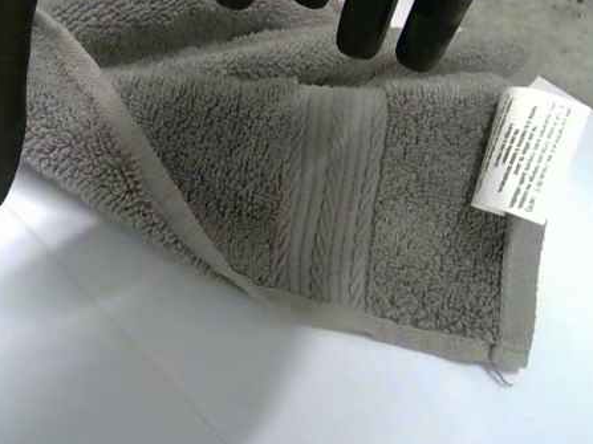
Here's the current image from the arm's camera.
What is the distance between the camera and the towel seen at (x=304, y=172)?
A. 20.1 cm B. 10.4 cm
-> A
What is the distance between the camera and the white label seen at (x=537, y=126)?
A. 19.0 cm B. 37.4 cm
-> A
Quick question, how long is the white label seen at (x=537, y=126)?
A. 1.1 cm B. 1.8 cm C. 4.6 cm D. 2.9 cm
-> C
